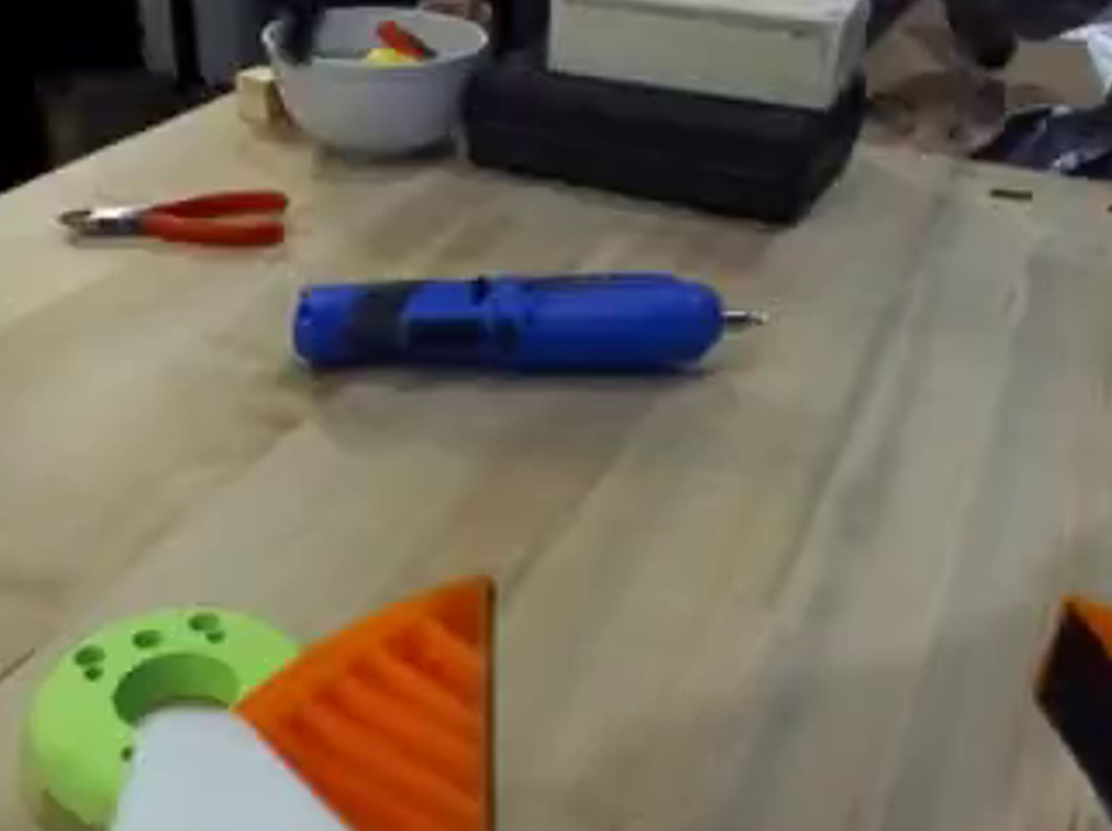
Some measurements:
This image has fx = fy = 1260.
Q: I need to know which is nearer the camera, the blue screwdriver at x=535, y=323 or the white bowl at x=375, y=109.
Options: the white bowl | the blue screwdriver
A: the blue screwdriver
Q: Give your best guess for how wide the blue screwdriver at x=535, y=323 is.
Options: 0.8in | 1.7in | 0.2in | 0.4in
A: 1.7in
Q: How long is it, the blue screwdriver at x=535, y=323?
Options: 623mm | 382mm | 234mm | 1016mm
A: 234mm
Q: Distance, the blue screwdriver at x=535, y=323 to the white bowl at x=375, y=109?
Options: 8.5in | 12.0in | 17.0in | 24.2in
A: 12.0in
